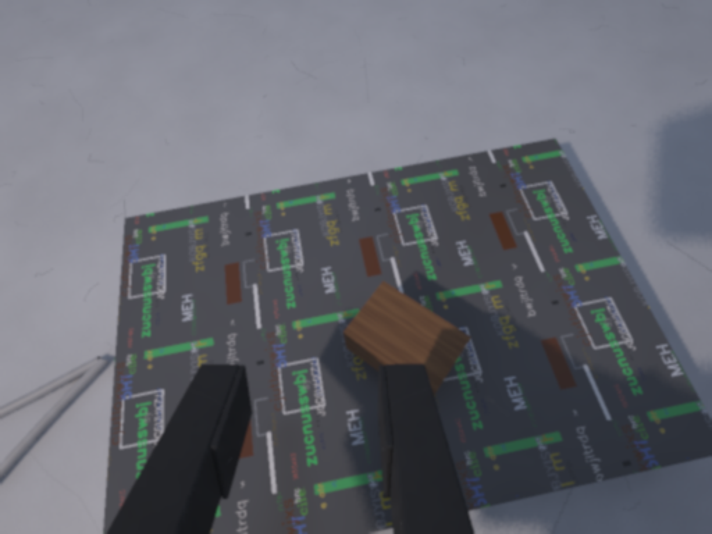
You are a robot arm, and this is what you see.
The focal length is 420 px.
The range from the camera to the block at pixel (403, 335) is 13.2 cm.
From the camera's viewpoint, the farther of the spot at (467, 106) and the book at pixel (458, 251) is the spot at (467, 106).
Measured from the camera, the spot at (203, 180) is 21.7 cm away.
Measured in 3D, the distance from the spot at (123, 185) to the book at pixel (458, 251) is 17.3 cm.
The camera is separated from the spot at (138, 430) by 14.1 cm.
